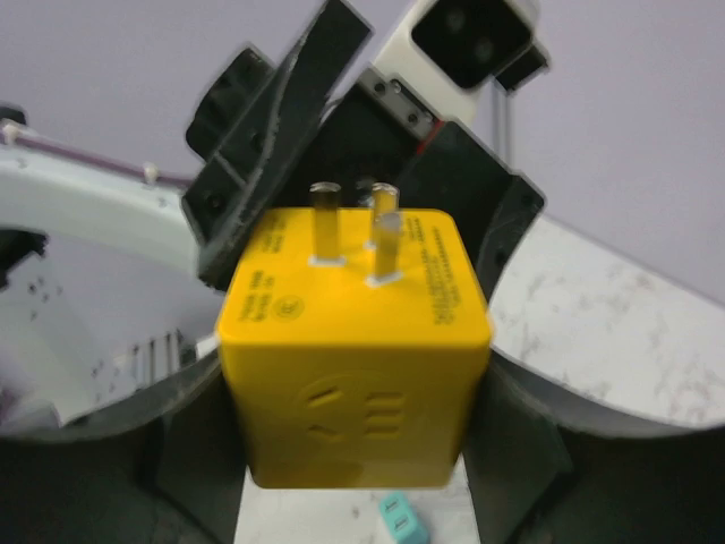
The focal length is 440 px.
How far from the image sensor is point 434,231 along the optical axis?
0.125 m

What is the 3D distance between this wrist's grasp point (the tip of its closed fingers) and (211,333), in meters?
0.769

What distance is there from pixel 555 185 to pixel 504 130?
0.488 ft

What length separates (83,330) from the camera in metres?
0.430

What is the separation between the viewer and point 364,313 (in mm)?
99

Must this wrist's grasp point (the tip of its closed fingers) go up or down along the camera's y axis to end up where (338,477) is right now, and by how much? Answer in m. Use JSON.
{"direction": "down", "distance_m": 0.036}

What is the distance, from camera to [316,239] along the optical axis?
0.369 feet

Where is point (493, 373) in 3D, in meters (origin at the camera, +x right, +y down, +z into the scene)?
(0.030, 0.023, 0.100)

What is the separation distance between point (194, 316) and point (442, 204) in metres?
0.729

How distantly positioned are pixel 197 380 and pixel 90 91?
66.6cm

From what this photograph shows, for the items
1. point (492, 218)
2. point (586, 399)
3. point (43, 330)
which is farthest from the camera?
point (43, 330)

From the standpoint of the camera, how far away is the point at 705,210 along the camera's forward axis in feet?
1.902

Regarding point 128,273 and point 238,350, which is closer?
point 238,350

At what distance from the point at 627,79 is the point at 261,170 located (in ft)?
2.184

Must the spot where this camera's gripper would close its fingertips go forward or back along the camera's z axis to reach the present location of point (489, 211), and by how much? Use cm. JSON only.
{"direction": "forward", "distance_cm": 4.7}

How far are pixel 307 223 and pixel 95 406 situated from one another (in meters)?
0.427

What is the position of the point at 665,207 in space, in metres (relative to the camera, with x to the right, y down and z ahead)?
(0.438, -0.093, 0.631)

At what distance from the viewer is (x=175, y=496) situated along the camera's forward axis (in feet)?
0.253

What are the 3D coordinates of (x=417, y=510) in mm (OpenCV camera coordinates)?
(56, 235, 435)

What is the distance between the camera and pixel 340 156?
0.197m

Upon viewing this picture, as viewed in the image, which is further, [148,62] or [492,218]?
[148,62]

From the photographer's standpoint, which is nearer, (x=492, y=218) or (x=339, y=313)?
(x=339, y=313)

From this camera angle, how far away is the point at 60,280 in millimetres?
701

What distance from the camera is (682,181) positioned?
59.3cm

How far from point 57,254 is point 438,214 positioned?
0.739 meters

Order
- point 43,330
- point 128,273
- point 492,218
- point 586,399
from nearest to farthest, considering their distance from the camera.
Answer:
point 586,399, point 492,218, point 43,330, point 128,273

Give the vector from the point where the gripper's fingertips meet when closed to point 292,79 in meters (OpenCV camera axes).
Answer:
(-0.021, -0.086, 0.001)
